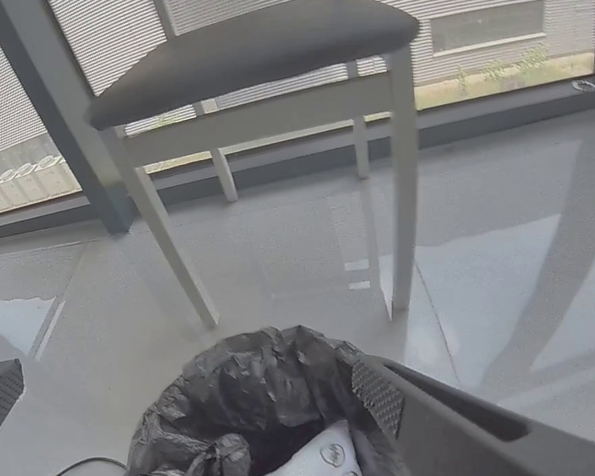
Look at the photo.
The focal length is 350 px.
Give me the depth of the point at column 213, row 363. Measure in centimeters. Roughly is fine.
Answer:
31 centimeters
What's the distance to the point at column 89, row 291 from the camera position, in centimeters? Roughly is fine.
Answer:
72 centimeters
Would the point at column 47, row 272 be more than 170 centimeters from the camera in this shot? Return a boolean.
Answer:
false
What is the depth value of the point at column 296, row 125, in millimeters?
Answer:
368 millimeters
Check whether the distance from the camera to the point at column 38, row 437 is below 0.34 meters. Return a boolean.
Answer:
false
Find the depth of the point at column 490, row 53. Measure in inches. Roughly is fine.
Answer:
32 inches
